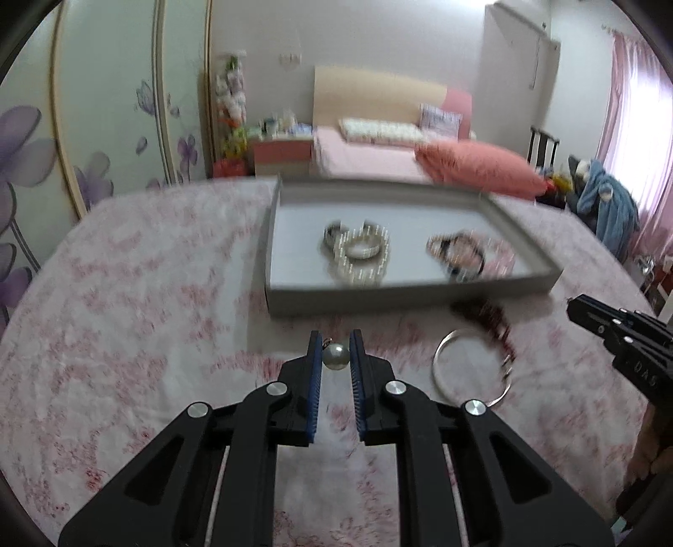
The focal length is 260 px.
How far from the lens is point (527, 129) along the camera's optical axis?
202.9 cm

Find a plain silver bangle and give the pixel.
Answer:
[471,366]

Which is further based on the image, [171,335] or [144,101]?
[144,101]

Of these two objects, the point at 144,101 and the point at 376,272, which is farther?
the point at 144,101

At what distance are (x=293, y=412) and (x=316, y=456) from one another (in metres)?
0.087

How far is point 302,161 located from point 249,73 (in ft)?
3.056

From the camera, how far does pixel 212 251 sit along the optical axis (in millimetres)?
254

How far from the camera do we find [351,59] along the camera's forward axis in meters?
1.589

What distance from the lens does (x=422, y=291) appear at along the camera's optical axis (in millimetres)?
194

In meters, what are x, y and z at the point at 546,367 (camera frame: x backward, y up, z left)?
(-0.168, -0.087, -0.194)

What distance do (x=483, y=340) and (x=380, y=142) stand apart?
1786mm

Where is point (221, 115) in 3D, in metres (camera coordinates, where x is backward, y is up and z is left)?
(-1.626, 1.246, 0.905)

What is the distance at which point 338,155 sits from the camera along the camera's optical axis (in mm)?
1453

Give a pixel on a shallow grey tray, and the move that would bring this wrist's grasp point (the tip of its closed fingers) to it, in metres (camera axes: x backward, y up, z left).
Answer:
[379,300], offset (-0.065, 0.015, -0.033)

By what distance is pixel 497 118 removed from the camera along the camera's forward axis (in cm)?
196.5

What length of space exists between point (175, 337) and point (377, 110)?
2.270m

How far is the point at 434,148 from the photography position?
1.289 metres

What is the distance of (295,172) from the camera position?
190.6cm

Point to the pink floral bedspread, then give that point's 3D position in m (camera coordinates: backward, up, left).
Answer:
(126, 337), at (-0.162, -0.054, 0.177)

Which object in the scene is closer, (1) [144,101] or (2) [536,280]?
(2) [536,280]
